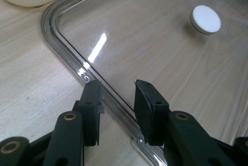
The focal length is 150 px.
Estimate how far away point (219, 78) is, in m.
0.167
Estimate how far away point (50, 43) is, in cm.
12.1
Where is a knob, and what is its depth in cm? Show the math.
Pixel: (205, 19)
Opposite edges: (193, 8), (216, 31)
Size in the image = √((216 - 193)² + (31 - 8)²) = 33 px
True size ≈ 3.7 cm
Depth = focal length × true size / size in the image = 150 × 3.7 / 33 = 16.8 cm
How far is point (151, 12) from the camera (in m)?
0.174
